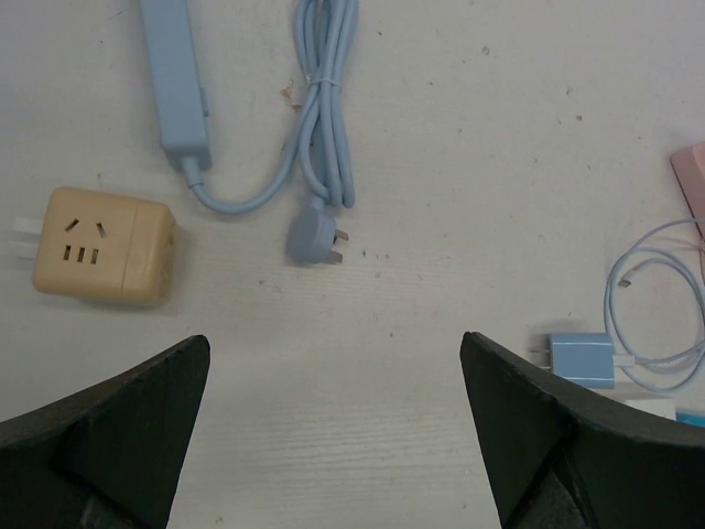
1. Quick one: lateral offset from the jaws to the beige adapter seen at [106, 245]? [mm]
left by 122mm
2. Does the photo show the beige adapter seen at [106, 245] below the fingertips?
no
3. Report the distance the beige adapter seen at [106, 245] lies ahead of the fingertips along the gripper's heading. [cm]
roughly 7.5cm
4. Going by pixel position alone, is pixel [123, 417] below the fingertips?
yes
